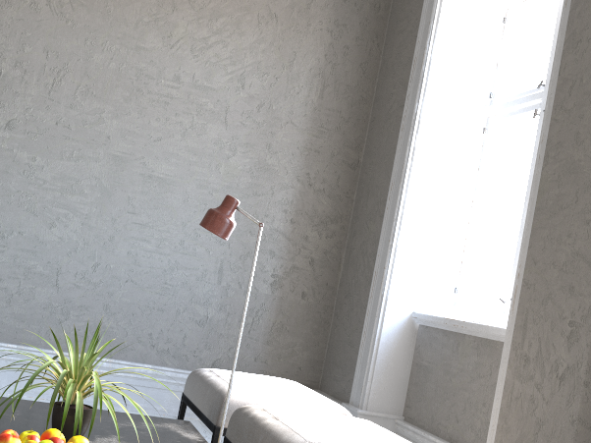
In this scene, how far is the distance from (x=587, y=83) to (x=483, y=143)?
1.97m

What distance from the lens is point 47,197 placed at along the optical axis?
5.19 m

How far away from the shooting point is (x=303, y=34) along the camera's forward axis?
5654mm

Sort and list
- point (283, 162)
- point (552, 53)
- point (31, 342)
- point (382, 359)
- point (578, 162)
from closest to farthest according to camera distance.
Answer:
point (578, 162) < point (552, 53) < point (382, 359) < point (31, 342) < point (283, 162)

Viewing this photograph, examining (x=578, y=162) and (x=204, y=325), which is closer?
(x=578, y=162)

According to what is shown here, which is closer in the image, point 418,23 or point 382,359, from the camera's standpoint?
point 382,359

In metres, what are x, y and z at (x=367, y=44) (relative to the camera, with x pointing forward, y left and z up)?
(5.78, -0.48, 1.17)

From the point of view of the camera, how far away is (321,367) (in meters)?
5.63

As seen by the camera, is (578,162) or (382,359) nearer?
(578,162)

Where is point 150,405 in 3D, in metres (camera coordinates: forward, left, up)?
(5.31, 0.88, -1.11)

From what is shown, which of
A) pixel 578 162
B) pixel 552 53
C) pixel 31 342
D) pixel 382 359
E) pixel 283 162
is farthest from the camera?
pixel 283 162

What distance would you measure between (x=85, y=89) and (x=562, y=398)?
11.6 feet

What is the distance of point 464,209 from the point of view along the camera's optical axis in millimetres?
4982

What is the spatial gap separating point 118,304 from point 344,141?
1772mm

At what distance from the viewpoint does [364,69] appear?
18.9 ft

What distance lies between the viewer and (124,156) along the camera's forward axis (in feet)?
17.4

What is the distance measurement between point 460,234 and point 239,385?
1.93 m

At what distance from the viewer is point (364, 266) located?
209 inches

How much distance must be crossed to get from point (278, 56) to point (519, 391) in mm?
3200

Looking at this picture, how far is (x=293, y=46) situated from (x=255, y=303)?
1.66 meters

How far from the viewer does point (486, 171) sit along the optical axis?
4.95m

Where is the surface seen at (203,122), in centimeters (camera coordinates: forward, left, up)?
(546, 57, 61)

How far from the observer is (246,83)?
218 inches
